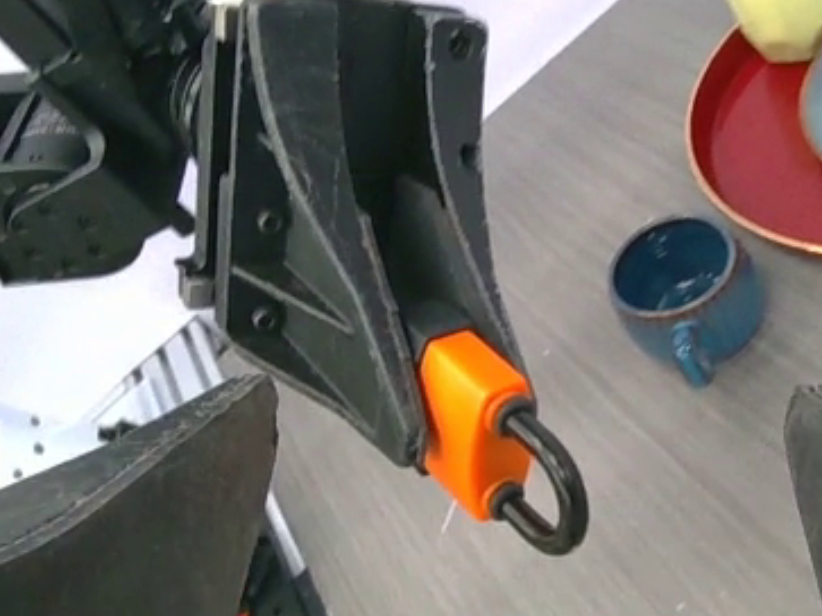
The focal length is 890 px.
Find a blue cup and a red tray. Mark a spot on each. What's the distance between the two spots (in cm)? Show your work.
Blue cup: at (671, 266), depth ~ 55.4 cm
Red tray: at (757, 170), depth ~ 60.6 cm
Offset across the image ~ 9.4 cm
Depth offset = 60.6 - 55.4 = 5.2 cm
Distance = sqrt(offset across the image**2 + depth offset**2) = sqrt(9.4**2 + 5.2**2) = 10.7 cm
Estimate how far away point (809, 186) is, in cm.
57.4
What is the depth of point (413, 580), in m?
0.55
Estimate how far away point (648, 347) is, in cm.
52.3
